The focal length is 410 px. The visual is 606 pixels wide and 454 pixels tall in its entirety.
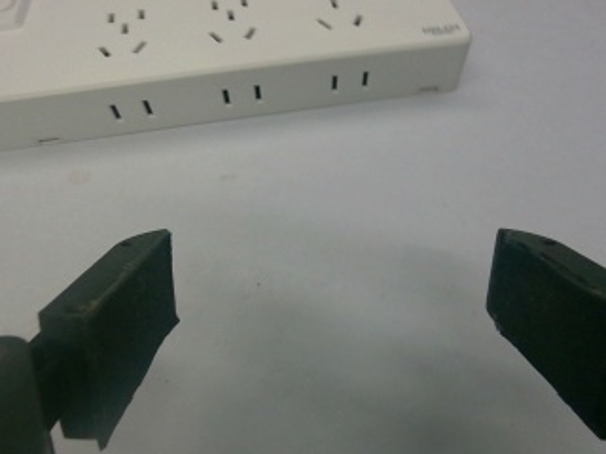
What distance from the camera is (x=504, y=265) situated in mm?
90

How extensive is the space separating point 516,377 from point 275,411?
0.219 feet

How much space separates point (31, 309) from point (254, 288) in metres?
0.070

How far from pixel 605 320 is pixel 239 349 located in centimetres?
8.7

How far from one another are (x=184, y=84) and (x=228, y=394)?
110 mm

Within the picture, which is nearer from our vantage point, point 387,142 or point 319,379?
point 319,379

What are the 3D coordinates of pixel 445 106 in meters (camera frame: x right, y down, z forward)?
(0.059, -0.050, 0.173)

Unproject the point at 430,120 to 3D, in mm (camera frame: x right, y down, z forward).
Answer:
(52, -44, 168)

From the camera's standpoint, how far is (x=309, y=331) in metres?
0.121

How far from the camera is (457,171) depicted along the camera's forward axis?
0.154 meters

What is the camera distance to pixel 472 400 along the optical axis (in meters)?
0.111

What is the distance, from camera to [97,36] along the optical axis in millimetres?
162

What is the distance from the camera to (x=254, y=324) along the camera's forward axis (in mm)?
123

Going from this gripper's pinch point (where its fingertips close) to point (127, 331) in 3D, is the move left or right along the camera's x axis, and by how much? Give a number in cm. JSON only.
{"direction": "left", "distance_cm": 3.7}

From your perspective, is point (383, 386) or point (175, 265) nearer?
point (383, 386)

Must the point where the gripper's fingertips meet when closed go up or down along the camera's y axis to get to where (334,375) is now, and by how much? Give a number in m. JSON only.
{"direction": "down", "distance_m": 0.033}

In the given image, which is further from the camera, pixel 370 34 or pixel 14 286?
pixel 370 34

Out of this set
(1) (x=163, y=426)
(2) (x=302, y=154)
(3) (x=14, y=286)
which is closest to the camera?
(1) (x=163, y=426)

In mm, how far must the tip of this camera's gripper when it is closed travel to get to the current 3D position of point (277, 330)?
28

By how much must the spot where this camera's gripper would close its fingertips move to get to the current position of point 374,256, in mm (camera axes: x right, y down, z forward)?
(17, 1, 22)

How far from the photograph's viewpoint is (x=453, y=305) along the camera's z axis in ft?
0.412

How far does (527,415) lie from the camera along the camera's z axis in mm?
109

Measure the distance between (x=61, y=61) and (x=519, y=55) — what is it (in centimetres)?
19.6

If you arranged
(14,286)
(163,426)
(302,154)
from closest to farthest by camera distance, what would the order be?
1. (163,426)
2. (14,286)
3. (302,154)

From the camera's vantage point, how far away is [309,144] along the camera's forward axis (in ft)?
0.530

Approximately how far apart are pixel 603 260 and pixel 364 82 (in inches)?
4.11

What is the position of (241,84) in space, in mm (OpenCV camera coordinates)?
(-24, -55, 157)
